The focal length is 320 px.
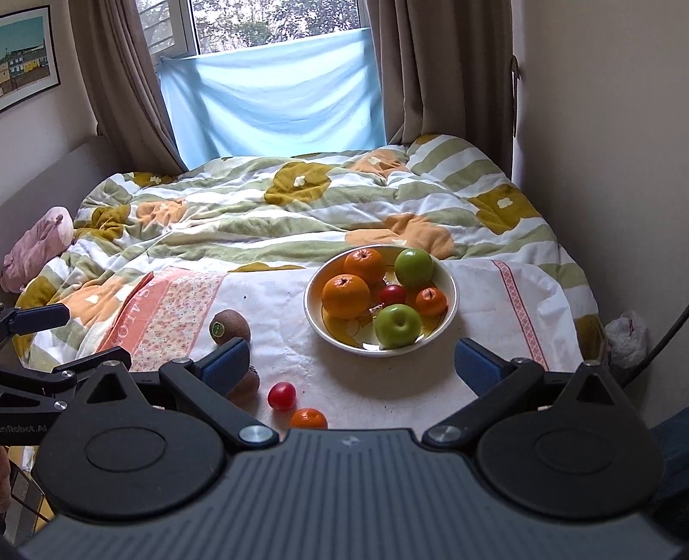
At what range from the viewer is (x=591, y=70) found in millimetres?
617

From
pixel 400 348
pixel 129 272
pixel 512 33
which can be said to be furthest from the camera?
pixel 512 33

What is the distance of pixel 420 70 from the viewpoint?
41.84 inches

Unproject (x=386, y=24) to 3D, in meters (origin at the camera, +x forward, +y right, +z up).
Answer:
(1.004, 0.150, 0.957)

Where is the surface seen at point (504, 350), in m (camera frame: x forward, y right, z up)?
(0.350, 0.191, -0.103)

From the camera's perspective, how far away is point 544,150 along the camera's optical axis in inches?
40.64

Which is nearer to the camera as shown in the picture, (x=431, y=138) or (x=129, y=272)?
(x=129, y=272)

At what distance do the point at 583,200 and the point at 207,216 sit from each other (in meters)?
1.296

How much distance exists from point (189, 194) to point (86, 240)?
0.488m

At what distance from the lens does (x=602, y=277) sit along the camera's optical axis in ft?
2.523

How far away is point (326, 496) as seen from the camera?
0.042 metres

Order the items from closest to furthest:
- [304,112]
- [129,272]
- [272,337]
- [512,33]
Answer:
[272,337] < [129,272] < [512,33] < [304,112]

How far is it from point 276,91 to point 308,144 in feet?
1.086

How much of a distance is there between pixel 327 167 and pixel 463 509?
1.137 metres

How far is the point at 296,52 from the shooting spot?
1.290 meters

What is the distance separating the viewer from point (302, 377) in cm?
36.0

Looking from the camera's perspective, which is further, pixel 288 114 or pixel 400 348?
pixel 288 114

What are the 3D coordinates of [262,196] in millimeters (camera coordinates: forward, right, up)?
(1103, -309, 249)

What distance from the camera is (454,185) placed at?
1067mm

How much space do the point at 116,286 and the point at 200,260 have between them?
0.316 meters

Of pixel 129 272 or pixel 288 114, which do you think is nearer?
pixel 129 272

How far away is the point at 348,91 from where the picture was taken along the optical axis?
1.418 meters

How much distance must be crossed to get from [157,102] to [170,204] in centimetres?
68.2
